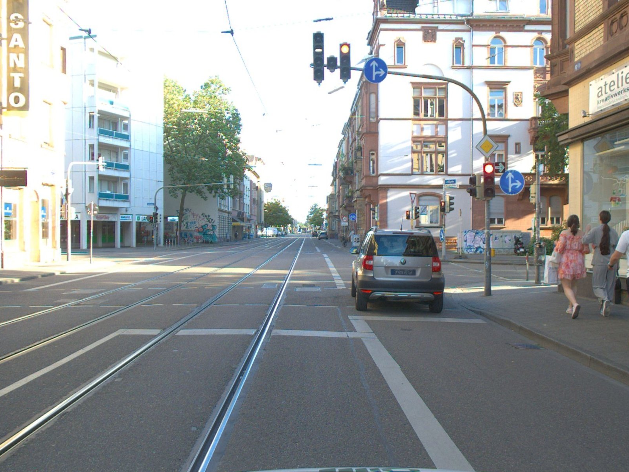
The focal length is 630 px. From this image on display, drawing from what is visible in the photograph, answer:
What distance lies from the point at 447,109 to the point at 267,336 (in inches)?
1626

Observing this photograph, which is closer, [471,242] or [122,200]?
[471,242]

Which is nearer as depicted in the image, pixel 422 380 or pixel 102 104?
pixel 422 380

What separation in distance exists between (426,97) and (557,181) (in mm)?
11569

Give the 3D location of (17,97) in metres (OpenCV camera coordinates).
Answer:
(-11.19, -4.99, 24.34)

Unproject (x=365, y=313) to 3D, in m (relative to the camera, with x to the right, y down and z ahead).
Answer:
(1.03, 1.48, 12.64)

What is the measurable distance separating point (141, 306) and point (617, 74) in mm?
10863

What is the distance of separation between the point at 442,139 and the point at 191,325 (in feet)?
132

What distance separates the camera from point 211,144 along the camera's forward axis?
244 feet

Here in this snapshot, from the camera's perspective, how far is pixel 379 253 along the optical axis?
12504 mm

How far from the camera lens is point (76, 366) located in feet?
25.2

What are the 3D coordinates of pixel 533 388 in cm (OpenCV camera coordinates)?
(231, 154, 664)

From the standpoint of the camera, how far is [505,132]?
48.3m

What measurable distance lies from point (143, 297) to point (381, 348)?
872 cm

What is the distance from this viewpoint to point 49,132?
3014cm

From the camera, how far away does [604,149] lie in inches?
612

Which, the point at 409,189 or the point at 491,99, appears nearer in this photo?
the point at 409,189

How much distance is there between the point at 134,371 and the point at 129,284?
13.2 m

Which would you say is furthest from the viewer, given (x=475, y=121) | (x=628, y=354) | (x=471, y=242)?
(x=475, y=121)

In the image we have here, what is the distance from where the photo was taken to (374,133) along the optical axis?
49.9m

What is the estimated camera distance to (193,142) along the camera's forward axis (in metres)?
74.0

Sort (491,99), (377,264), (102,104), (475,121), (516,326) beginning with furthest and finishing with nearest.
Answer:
(102,104), (491,99), (475,121), (377,264), (516,326)

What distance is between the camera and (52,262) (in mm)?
29868
